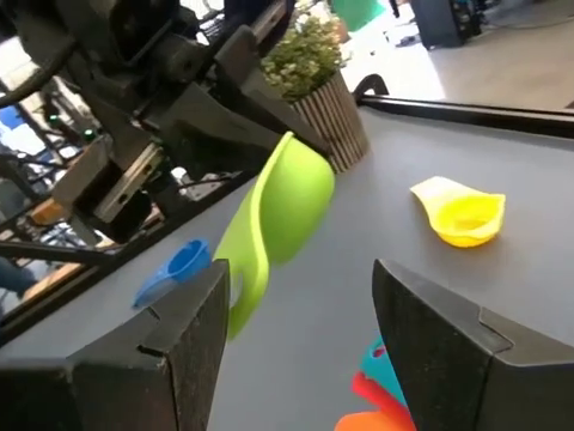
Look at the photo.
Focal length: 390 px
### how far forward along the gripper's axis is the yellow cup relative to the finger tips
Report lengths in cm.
21.6 cm.

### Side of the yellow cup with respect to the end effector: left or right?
Right.

